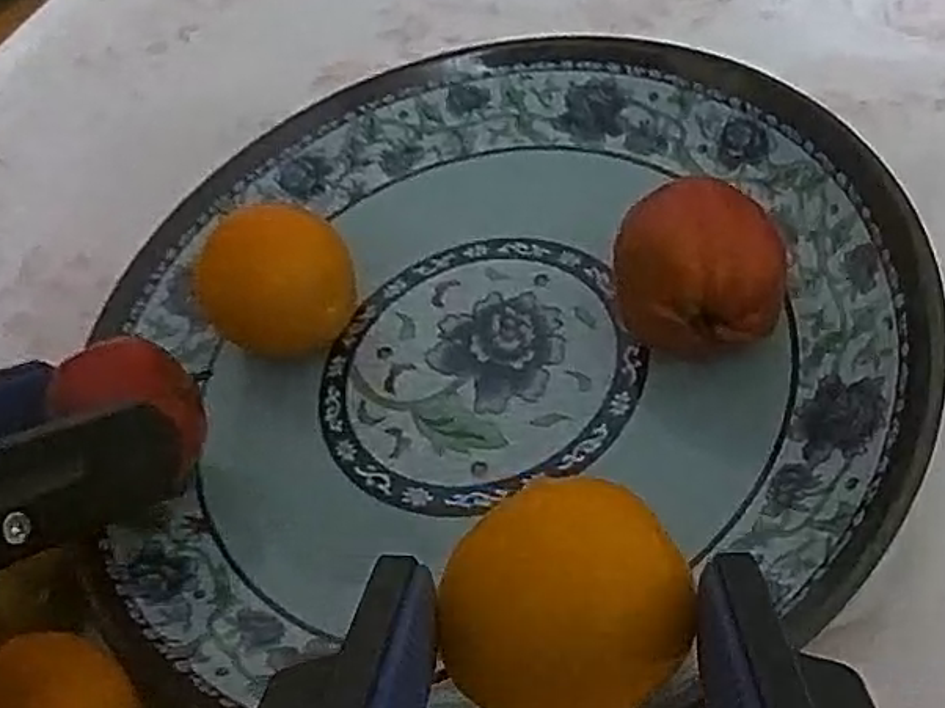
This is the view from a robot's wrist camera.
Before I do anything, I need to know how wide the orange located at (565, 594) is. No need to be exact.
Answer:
3 cm.
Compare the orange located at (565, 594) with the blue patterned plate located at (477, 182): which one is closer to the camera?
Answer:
The orange.
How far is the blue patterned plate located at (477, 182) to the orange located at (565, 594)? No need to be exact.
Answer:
13 cm.
